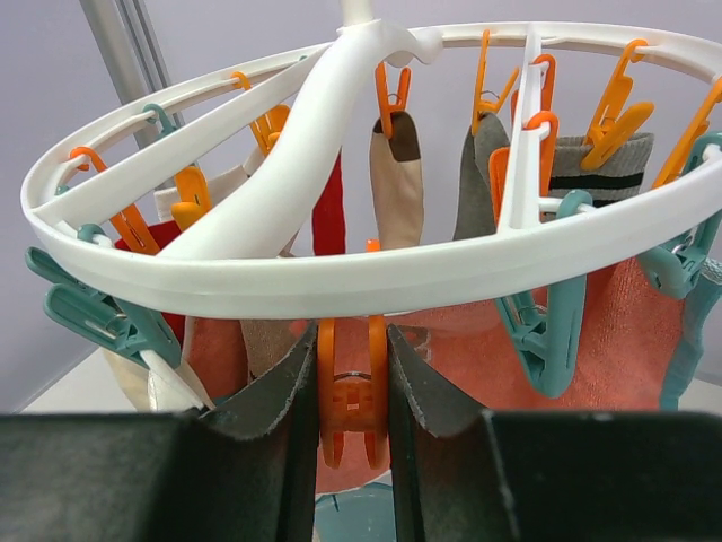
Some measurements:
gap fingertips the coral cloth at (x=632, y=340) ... 196 millimetres
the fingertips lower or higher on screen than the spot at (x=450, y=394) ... higher
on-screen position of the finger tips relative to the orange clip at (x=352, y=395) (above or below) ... above
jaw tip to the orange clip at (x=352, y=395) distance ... 27 millimetres
